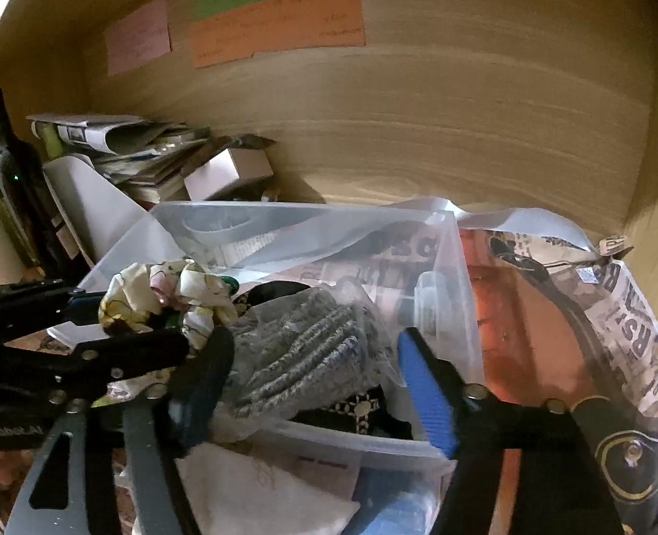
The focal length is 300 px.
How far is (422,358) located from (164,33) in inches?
16.33

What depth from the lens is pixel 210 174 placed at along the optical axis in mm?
267

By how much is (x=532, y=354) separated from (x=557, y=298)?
0.085 metres

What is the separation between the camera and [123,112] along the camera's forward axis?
0.321 metres

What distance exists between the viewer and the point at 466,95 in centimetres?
21.2

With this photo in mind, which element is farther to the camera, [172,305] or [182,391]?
[172,305]

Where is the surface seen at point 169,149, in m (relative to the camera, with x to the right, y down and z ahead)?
(-0.158, -0.118, 0.246)

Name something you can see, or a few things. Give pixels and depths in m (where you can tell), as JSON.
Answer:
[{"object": "floral cloth", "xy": [169, 292], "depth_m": 0.148}, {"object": "dark bottle", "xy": [20, 182]}, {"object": "bin", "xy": [455, 287], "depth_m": 0.151}, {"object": "bagged grey knit", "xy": [303, 355]}, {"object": "wooden back panel", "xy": [418, 125], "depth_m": 0.247}]

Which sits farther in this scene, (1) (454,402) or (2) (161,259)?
(2) (161,259)

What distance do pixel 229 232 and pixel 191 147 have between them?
0.109m

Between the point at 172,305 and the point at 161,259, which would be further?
the point at 161,259

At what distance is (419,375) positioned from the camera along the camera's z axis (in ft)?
0.285

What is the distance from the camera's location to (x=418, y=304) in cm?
22.7

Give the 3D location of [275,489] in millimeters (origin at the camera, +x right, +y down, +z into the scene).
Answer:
(-25, 110, 114)

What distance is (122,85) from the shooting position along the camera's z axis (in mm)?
291

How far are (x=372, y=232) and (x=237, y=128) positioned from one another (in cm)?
20.8

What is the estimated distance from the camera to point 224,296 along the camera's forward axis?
162mm

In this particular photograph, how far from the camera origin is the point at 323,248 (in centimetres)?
26.4
